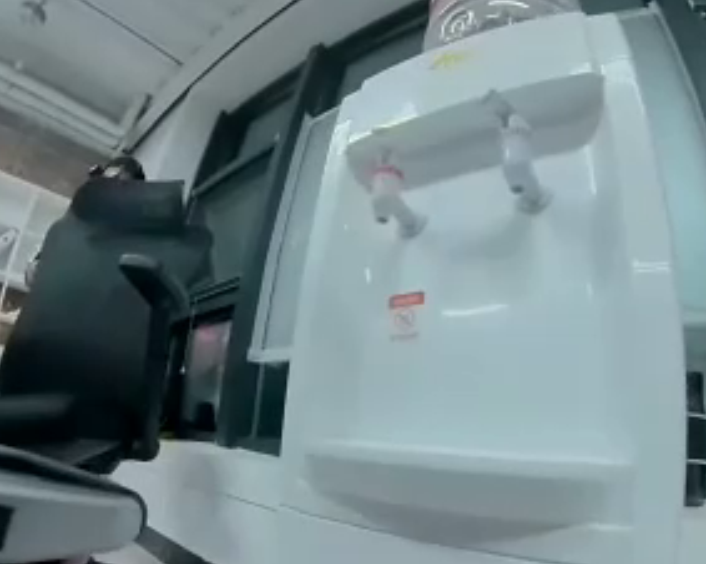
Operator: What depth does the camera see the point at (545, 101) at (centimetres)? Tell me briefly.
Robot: Looks like 28.9 cm.
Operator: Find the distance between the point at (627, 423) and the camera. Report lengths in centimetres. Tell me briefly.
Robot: Somewhere near 15.7 cm.
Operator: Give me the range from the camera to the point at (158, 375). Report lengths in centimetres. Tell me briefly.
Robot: The depth is 71.0 cm.
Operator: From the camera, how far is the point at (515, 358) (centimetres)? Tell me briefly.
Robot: Roughly 23.2 cm.
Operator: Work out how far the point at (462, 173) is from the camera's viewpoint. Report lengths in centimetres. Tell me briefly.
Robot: I'd say 33.6 cm.
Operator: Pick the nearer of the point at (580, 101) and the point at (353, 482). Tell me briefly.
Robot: The point at (353, 482) is in front.
